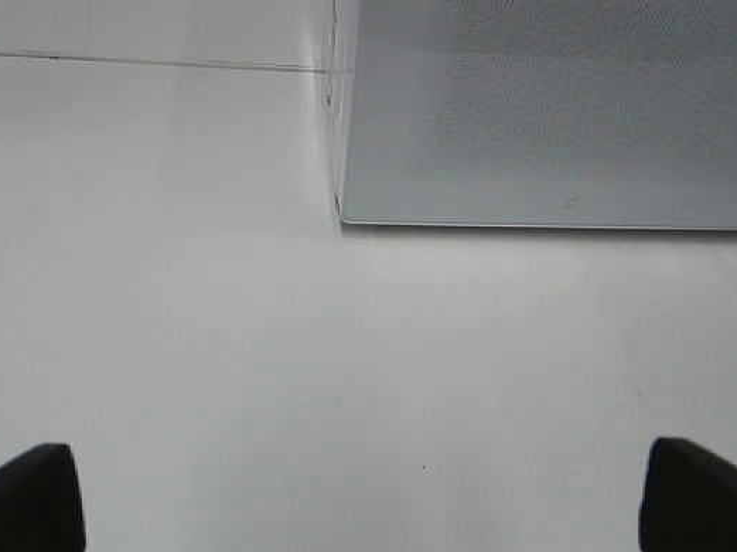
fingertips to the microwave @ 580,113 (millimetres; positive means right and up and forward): 151, 27, 384
